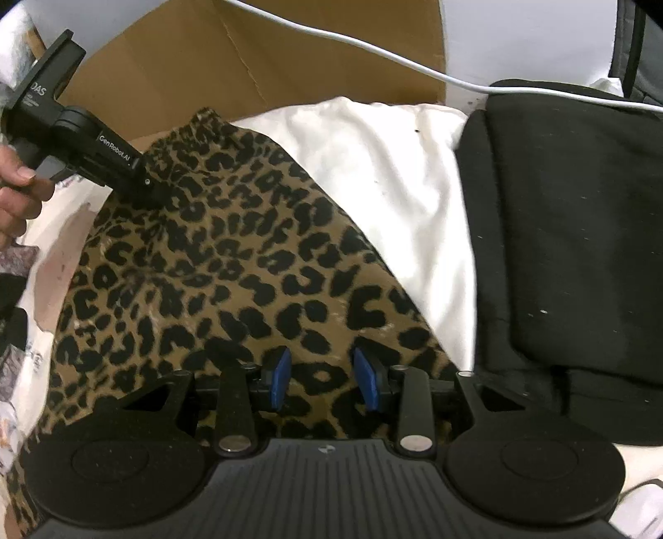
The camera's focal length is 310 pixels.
### How much distance separates the camera from the spot at pixel x=571, y=183? Report lengths in meters.
0.145 m

### Could you work out the distance between the spot at pixel x=339, y=290 and the spot at pixel x=541, y=311? Report lengths in meters.
0.113 m

### depth from camera for the spot at pixel x=339, y=290
Report lengths in meters.
0.178 m

### Find the depth of the spot at pixel x=273, y=315. Report lengths in meters.
0.178 m

### I want the one farther from the camera, the spot at pixel x=246, y=145 or the spot at pixel x=69, y=308.
the spot at pixel x=246, y=145

### camera distance: the spot at pixel x=165, y=239 less than the spot at pixel x=541, y=311? True or false?
false

